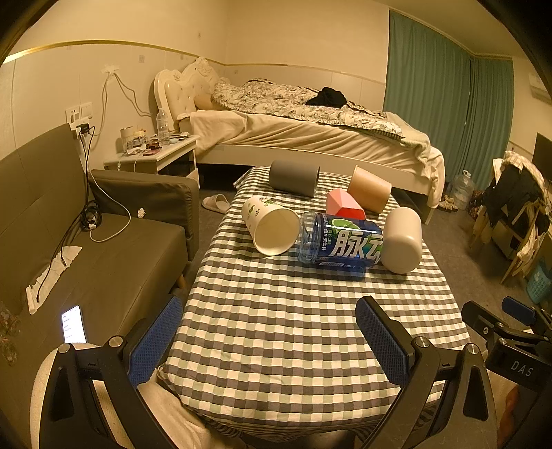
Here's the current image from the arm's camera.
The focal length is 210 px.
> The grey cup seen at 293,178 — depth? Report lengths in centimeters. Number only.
42.2
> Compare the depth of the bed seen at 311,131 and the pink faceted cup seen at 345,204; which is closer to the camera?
pink faceted cup
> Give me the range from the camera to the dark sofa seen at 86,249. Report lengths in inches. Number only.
21.5
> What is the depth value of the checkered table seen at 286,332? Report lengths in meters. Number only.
0.208
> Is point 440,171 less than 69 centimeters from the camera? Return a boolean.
false
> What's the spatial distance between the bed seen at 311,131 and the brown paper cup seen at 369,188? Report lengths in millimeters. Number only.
967
